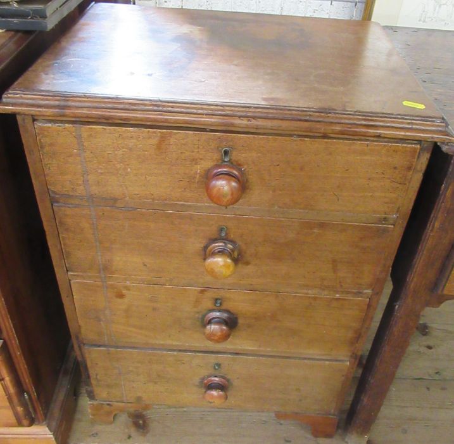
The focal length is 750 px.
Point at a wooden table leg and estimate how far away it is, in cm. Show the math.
Pixel: (407, 291)
Endpoints: (356, 441), (450, 156)
Apparent size = sqrt((450 - 356)**2 + (441 - 156)**2) = 300 px
Physical size ~ 48.8 cm
Distance from the camera = focal length * physical size / apparent size = 750 * 48.8 / 300 = 122.0 cm
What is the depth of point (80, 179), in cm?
111.4
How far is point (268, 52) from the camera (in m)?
1.218
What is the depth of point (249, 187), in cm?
110.5
